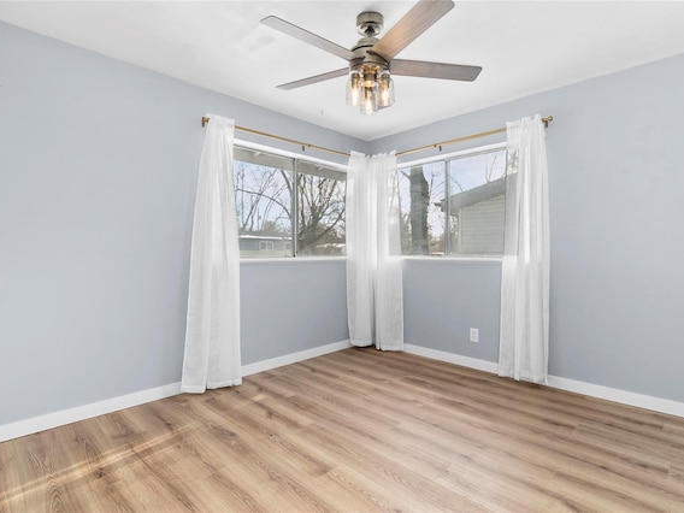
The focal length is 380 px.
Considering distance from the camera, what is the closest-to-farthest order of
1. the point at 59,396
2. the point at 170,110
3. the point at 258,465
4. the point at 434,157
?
the point at 258,465 → the point at 59,396 → the point at 170,110 → the point at 434,157

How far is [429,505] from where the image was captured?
1.64 meters

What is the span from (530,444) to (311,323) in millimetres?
2357

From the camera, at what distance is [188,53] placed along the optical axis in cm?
260

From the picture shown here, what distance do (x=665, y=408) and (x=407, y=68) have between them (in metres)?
2.79

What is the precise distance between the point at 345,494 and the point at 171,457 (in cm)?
99

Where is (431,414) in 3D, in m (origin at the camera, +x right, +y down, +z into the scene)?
(0.61, 1.07, 2.55)

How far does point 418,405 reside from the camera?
273cm

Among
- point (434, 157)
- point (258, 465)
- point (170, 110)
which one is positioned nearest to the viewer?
point (258, 465)

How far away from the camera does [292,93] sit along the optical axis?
10.6 ft

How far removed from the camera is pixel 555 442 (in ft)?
7.00

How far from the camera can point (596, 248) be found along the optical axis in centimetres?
282

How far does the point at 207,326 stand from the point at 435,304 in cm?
220

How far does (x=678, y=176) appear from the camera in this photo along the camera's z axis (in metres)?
2.46

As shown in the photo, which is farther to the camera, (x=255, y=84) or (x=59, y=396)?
(x=255, y=84)

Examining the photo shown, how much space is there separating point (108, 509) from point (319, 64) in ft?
9.16

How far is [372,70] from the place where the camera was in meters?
2.06

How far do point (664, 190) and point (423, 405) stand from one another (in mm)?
2227

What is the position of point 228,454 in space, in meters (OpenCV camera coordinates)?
(-0.62, 1.08, 2.10)

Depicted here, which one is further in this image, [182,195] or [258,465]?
[182,195]

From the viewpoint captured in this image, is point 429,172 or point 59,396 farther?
point 429,172

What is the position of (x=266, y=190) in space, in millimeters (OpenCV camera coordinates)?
(-721, -633, 3700)

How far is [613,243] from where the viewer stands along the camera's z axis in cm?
274
